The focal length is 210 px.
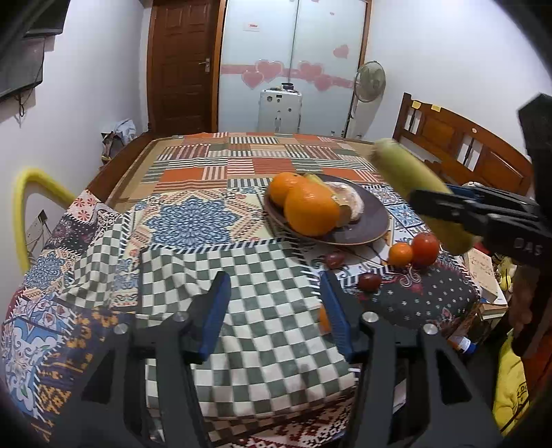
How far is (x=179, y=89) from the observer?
6.705 ft

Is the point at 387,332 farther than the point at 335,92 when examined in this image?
No

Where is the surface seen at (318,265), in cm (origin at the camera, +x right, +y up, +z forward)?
(4.9, -5.2, 24.6)

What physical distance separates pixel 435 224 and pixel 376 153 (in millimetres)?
72

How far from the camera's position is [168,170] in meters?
0.812

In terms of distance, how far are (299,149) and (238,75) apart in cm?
127.4

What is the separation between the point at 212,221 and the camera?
0.297 m

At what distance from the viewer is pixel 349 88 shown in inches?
75.91

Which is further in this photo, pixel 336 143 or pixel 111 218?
pixel 336 143

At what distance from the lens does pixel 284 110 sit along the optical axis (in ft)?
5.417

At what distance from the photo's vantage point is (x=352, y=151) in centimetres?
123.0

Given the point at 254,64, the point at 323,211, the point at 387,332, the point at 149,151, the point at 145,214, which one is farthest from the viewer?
the point at 254,64

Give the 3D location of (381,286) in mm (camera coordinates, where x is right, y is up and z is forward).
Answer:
(123, -77, 221)

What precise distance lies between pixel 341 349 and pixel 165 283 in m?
0.198

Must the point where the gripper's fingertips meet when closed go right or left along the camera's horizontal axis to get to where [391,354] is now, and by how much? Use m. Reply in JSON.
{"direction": "right", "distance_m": 0.037}

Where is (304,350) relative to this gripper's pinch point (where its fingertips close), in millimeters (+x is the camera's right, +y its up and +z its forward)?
(24, -78, 30)

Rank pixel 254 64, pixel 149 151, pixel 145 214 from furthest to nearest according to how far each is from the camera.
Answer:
pixel 254 64, pixel 149 151, pixel 145 214

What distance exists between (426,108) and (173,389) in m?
1.850

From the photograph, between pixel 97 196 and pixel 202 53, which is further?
pixel 202 53

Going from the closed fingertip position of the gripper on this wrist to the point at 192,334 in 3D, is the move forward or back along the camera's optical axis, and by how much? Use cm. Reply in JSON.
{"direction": "back", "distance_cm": 6.2}

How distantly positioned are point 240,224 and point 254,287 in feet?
0.355

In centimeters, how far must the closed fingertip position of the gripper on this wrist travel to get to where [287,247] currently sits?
13.8

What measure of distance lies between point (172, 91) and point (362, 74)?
2162mm

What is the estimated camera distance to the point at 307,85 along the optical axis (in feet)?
6.095

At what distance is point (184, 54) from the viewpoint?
177.1 cm

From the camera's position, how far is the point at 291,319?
186 mm

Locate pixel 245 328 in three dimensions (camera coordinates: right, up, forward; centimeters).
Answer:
(-2.9, -9.7, 17.5)
